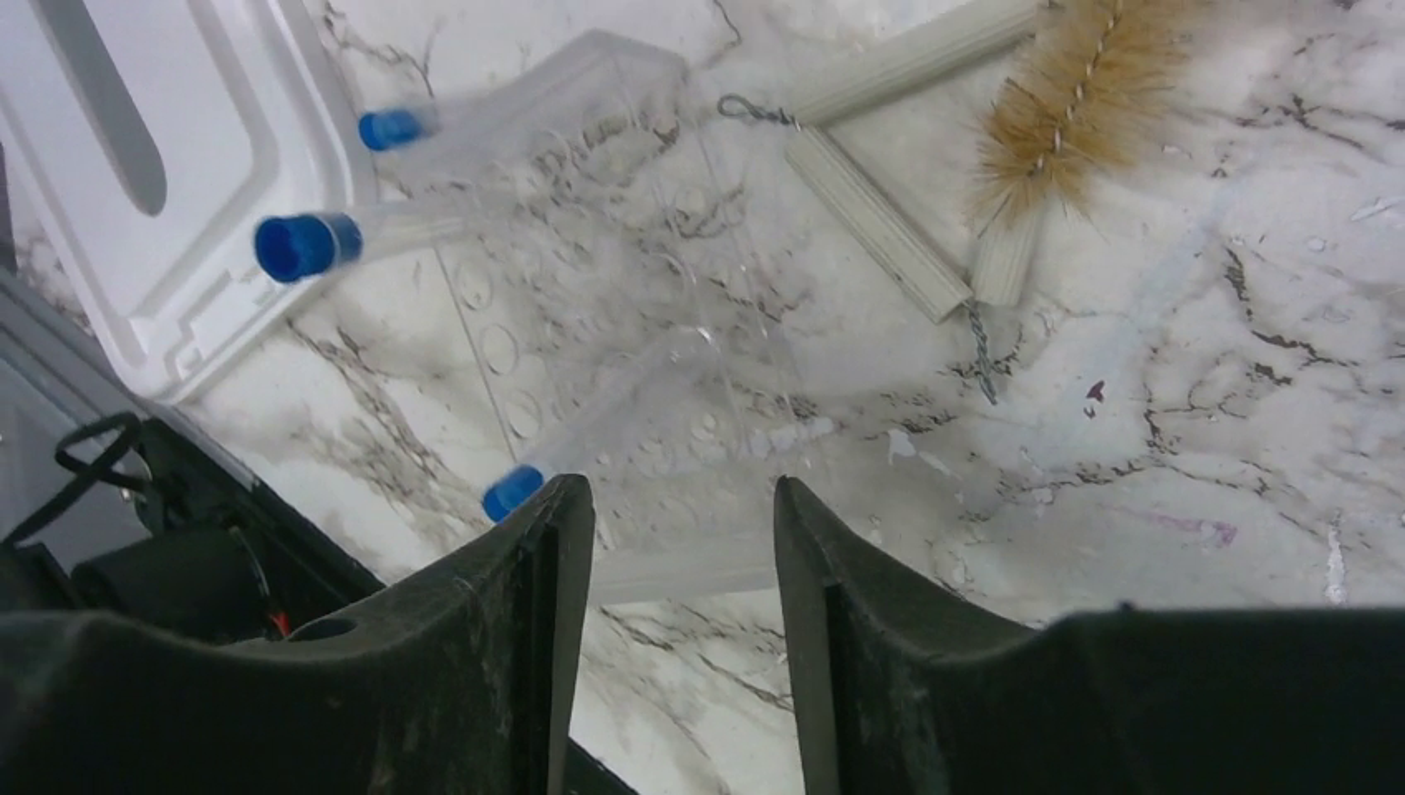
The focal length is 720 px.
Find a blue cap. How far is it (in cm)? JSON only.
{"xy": [305, 244], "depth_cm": 14.1}
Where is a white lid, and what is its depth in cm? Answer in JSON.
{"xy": [178, 123], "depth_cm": 27.1}
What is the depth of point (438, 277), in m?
0.25
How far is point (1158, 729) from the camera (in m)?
0.03
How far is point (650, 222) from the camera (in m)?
0.20
